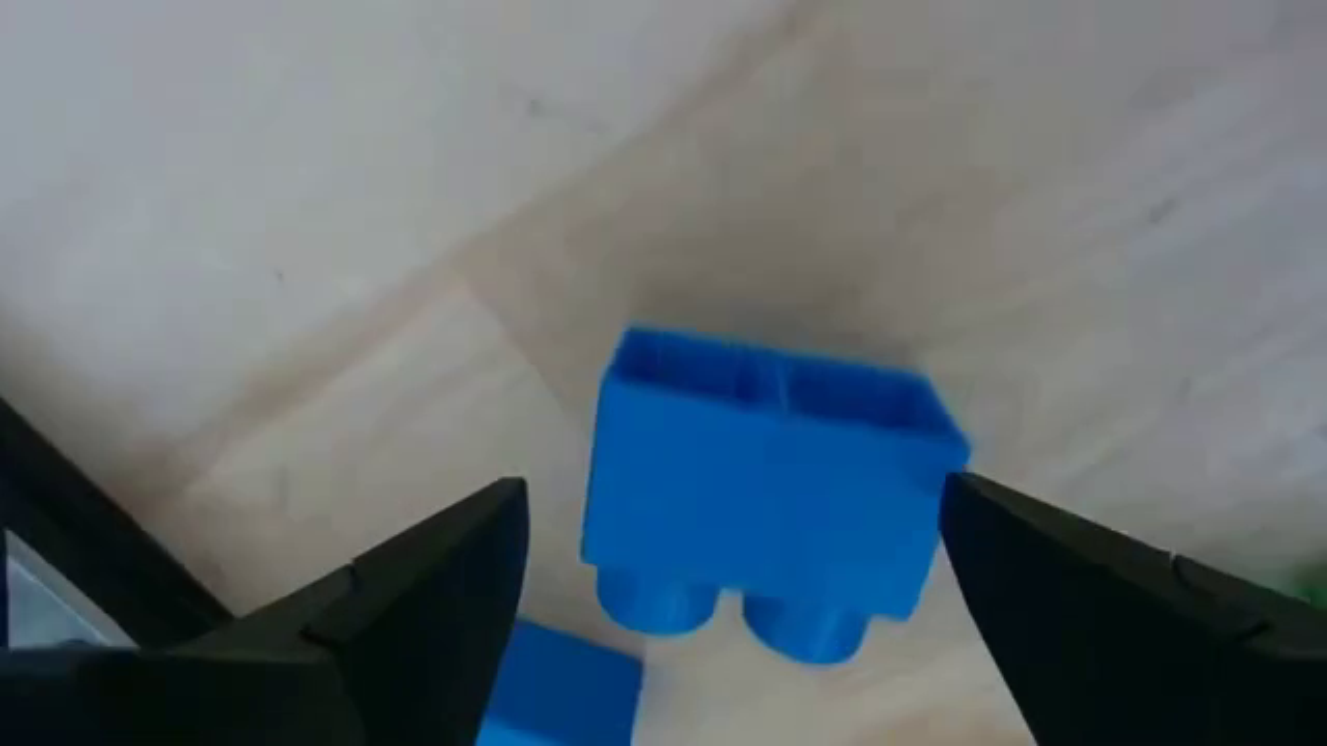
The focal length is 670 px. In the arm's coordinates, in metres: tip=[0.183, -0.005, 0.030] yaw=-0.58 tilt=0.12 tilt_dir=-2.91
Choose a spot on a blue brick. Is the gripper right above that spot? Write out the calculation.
Blue brick: at (768, 488)
Where the gripper would land: (731, 483)
Gap right in the image ~ 0.006 m
Gap up in the image ~ 0.000 m
Image right, in the arm's axes = (cos(yaw), sin(yaw)) = (cos(-0.58), sin(-0.58)) = (0.836, -0.548)
Image up, in the arm's axes = (-sin(yaw), cos(yaw)) = (0.548, 0.836)
Move = gap right * image right + gap up * image up = 0.006 * (0.836, -0.548) + 0.000 * (0.548, 0.836) = (0.005, -0.003) m
New position = tip + move = (0.183, -0.005) + (0.005, -0.003) = (0.188, -0.008) m
Distance to move = sqrt(0.005**2 + (-0.003)**2) = 0.006 m
Lined up (within 0.02 m)? 0.006 < 0.02, so yes
